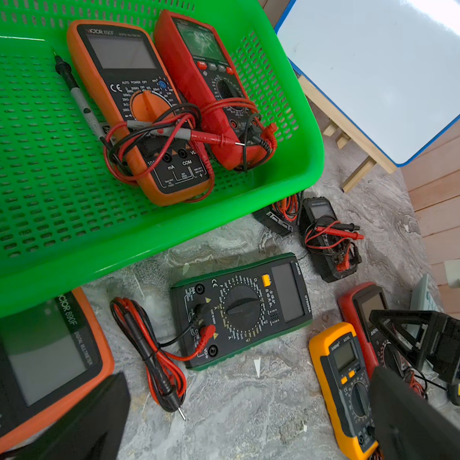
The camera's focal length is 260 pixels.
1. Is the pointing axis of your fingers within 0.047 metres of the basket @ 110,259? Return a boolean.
False
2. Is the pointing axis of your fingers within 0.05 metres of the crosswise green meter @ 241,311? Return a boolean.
False
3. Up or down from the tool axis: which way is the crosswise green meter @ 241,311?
Down
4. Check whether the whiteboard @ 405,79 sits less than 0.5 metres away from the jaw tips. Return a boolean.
True
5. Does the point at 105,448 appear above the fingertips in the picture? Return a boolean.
False
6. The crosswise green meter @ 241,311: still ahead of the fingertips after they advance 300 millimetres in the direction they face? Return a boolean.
False
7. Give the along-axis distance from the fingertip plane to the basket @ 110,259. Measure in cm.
6.2 centimetres
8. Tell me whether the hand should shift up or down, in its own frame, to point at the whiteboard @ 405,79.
Up
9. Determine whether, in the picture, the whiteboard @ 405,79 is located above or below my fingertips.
Above
